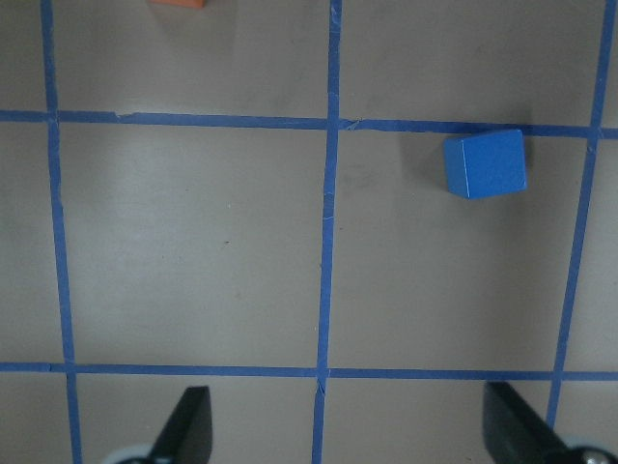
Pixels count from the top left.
Question: How far is the point at <550, 66> from the point at <133, 320>? I need it in cm.
Answer: 44.6

Question: Please tell me the depth of the point at <116, 35> as seen from the camera. I need it in cm.
Answer: 37.8

Question: How far does the camera sit from the point at <133, 320>? I need it in cm.
Answer: 42.6

Question: Tell me the distance from the camera to the point at <35, 273>. I need it in cm.
Answer: 41.5

Question: Estimate how far the point at <35, 273> lies from the point at <116, 35> in the physical scene. I need it in cm.
Answer: 22.8

Question: does the point at <281, 296> exceed 92cm in distance from the camera
(Y/N)
Answer: N.

Question: how far the point at <529, 113> from the point at <390, 138>
I need it in cm.
Answer: 12.6

Question: what is distance of the point at <550, 66> to the camera
I need it in cm.
Answer: 39.2

